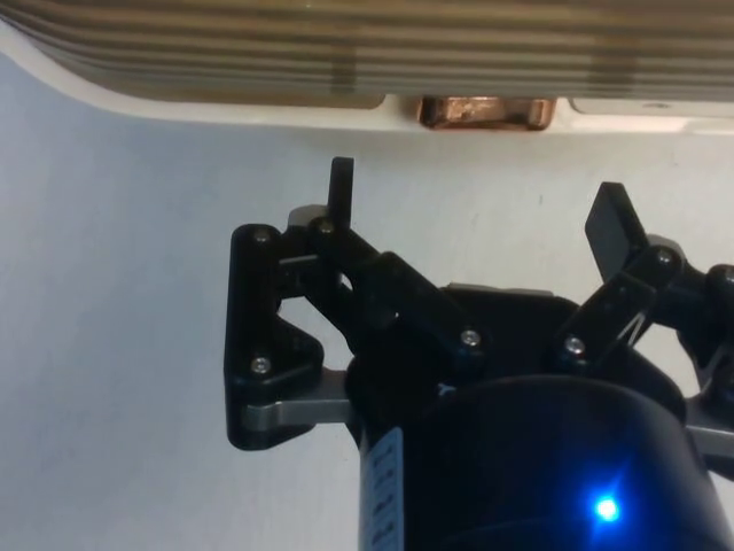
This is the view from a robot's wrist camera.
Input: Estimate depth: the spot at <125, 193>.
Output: It's about 15.3 in away.
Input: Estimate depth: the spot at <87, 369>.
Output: It's about 16.9 in away.
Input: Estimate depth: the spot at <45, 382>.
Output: It's about 17.0 in away.
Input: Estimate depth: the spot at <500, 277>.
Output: It's about 16.3 in away.
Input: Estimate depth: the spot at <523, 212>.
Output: It's about 15.7 in away.
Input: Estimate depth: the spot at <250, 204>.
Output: It's about 15.5 in away.
